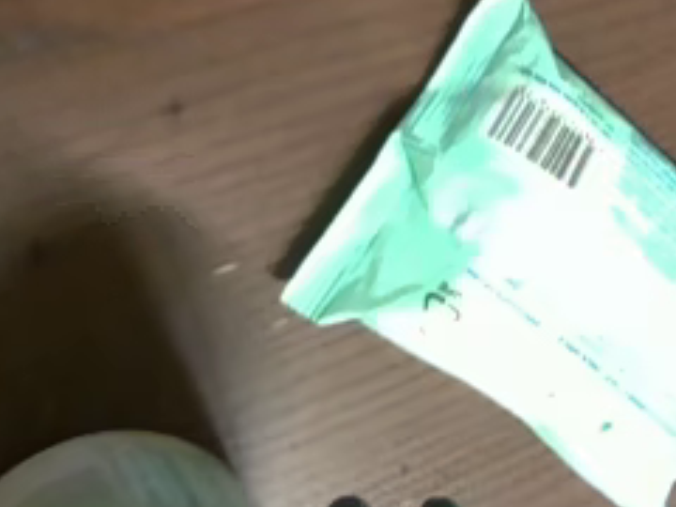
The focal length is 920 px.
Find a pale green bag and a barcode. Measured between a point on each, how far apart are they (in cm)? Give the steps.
Pale green bag: pixel (525, 249), depth ≈ 20.7 cm
Barcode: pixel (530, 128), depth ≈ 20.6 cm
Difference across the image ≈ 2.7 cm
Depth difference = 20.7 - 20.6 = 0.1 cm
Straight-line distance = √(difference across the image² + depth difference²) = √(2.7² + 0.1²) = 2.7 cm
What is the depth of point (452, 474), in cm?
23.3
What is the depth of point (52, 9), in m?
0.18
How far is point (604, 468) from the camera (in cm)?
23.2
